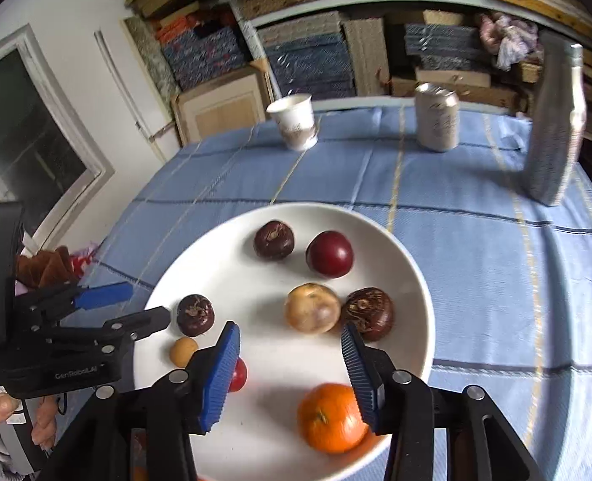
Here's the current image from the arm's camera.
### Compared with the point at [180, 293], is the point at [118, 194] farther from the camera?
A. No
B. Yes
B

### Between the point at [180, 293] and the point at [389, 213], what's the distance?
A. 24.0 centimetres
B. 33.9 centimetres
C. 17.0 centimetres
A

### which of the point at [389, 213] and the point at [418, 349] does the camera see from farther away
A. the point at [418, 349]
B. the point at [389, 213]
B

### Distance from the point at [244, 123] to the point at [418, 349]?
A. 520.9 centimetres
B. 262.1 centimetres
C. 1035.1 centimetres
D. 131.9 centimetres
D

